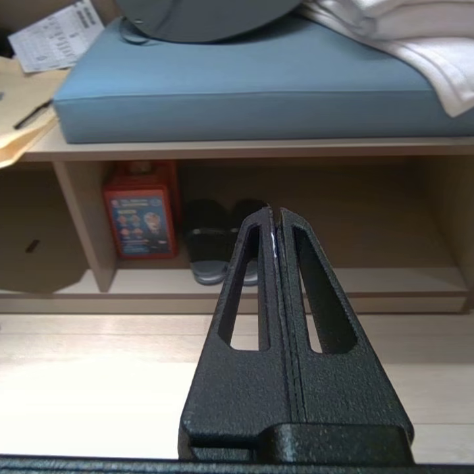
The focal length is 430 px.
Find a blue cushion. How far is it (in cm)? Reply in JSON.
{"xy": [286, 83], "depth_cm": 66.7}
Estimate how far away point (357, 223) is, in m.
1.078
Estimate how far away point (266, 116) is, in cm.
68.4
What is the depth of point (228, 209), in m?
1.121
